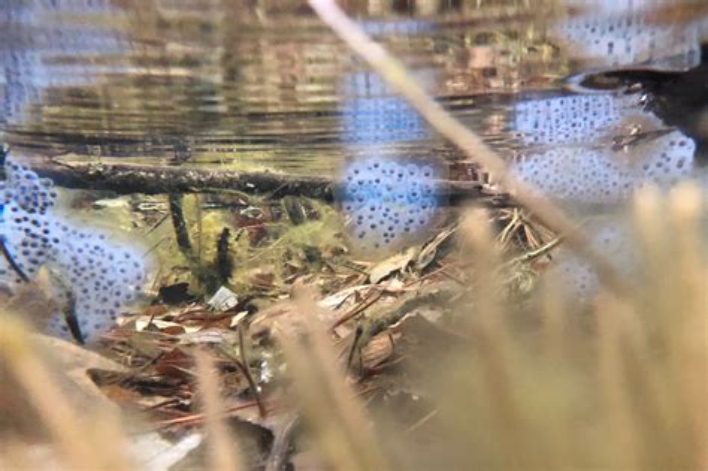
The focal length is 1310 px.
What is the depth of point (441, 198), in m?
1.23
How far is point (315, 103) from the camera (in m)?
1.25
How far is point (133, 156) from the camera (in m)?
1.26
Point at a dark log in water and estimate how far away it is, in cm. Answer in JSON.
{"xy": [220, 181], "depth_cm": 126.5}
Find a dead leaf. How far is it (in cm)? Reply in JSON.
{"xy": [393, 263], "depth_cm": 120.2}
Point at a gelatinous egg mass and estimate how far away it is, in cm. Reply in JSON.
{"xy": [595, 151], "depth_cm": 126.5}
